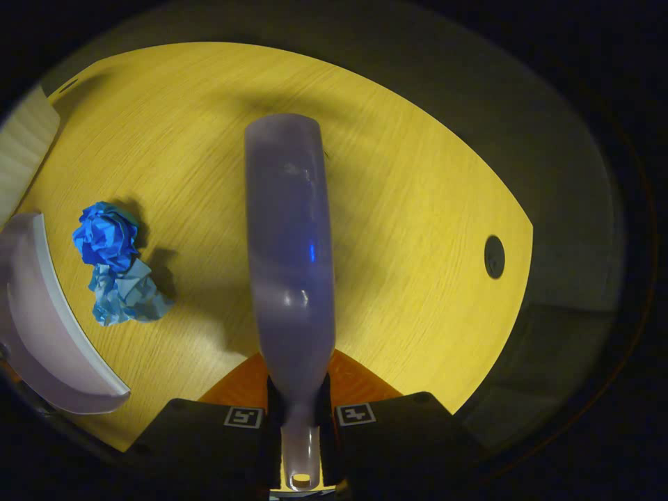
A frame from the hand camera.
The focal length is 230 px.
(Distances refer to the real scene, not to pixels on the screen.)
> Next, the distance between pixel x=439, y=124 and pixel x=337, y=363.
24.5 centimetres
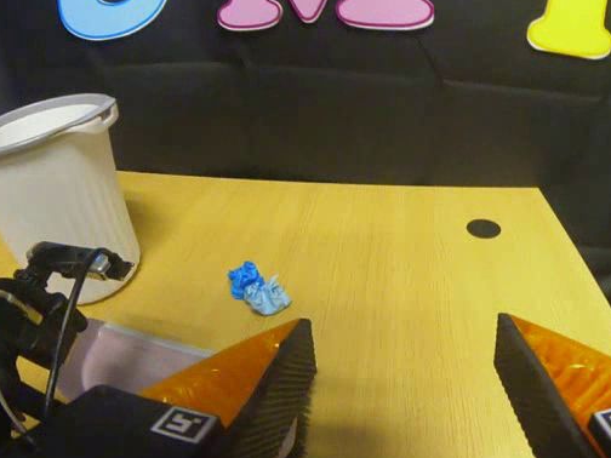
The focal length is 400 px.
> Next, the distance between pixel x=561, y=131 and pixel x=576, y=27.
20.7 centimetres
